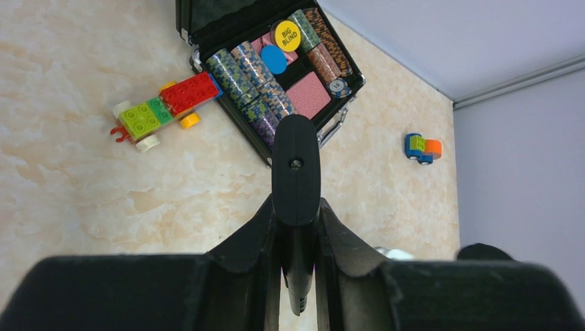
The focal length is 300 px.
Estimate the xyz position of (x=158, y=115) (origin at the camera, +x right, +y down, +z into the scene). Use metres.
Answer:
(-0.164, -0.059, 0.351)

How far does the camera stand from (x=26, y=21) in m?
0.331

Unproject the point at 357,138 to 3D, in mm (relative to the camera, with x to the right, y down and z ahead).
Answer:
(126, -56, 627)

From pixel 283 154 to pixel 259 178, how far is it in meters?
0.381

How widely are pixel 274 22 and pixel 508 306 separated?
0.546 metres

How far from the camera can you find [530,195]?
0.750 metres

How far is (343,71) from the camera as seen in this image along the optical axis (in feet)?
1.915

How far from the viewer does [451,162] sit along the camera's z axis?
2.783 ft

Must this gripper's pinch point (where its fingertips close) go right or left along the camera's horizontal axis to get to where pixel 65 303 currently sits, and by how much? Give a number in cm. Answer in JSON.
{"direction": "left", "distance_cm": 2.5}

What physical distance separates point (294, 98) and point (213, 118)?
14.7cm

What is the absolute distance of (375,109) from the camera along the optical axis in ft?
2.230

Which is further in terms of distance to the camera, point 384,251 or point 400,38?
point 400,38

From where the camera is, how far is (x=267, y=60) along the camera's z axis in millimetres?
491

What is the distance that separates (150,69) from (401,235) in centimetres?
57.4

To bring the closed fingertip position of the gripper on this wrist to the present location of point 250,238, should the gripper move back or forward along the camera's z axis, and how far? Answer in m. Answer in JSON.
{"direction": "back", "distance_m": 0.056}

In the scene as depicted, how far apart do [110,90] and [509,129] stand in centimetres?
94.8

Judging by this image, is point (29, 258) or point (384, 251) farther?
point (384, 251)

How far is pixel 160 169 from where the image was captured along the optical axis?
38.6cm

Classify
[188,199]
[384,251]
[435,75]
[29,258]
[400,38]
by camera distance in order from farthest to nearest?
[435,75] > [400,38] > [384,251] > [188,199] > [29,258]

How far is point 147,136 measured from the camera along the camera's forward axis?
36.1 cm

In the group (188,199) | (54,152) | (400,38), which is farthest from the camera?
(400,38)

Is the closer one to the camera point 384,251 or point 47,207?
point 47,207

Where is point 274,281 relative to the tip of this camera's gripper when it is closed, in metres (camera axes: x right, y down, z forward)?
(-0.008, 0.021, -0.047)

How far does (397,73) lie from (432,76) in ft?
0.533

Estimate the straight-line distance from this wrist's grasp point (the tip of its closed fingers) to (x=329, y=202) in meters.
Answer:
0.406

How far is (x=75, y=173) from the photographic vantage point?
13.08 inches

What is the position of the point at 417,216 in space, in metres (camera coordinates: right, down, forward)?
(0.282, 0.119, 0.701)
